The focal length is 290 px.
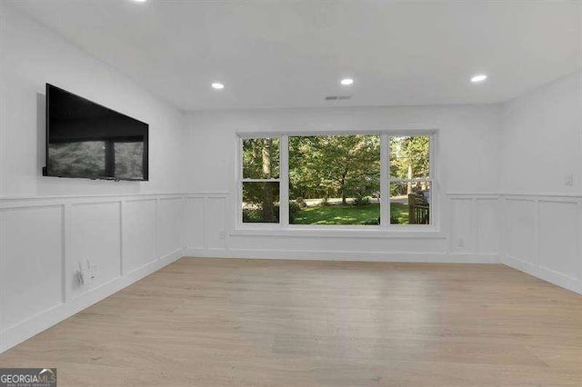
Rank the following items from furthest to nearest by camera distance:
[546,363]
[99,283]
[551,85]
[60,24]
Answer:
[551,85]
[99,283]
[60,24]
[546,363]

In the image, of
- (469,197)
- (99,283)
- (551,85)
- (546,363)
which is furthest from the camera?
(469,197)

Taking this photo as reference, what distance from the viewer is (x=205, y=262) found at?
4371 mm

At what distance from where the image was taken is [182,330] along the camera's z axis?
7.48 feet

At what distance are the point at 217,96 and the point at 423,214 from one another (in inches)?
140

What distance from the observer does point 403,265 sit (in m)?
4.19

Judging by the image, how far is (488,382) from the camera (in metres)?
1.67

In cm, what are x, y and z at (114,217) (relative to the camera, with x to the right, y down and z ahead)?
(-186, 25, 307)

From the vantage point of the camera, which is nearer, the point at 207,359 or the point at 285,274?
the point at 207,359

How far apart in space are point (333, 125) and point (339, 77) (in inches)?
51.1

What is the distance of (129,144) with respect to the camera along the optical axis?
3.28 m

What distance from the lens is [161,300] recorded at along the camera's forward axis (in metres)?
2.89

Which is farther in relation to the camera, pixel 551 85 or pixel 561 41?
pixel 551 85

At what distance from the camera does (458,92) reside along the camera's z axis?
3.75 m

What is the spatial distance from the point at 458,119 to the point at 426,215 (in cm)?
152

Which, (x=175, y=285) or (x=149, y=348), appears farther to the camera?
(x=175, y=285)

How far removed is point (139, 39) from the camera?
2.43 m

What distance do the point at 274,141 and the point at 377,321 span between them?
10.5ft

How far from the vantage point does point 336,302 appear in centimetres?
285

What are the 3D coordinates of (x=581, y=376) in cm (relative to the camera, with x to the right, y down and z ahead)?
(172, 109, 173)

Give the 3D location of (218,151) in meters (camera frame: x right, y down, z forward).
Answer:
(-1.16, -0.68, 4.67)

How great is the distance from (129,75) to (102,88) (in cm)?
42

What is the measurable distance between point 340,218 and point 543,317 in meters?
2.74
